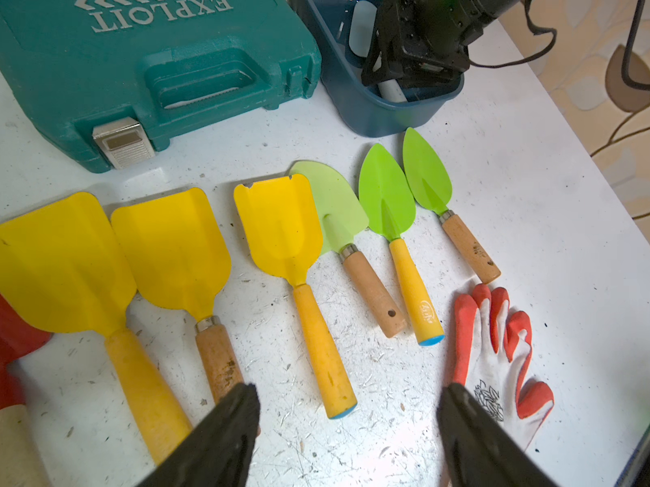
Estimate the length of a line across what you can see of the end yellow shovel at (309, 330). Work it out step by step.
True size ≈ 19.9 cm
Edges: (268, 180), (334, 418)
Size in pixels = sqrt((334 - 268)^2 + (418 - 180)^2) = 247 px
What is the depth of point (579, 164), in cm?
47.9
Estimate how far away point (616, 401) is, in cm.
33.4
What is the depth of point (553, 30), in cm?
51.5
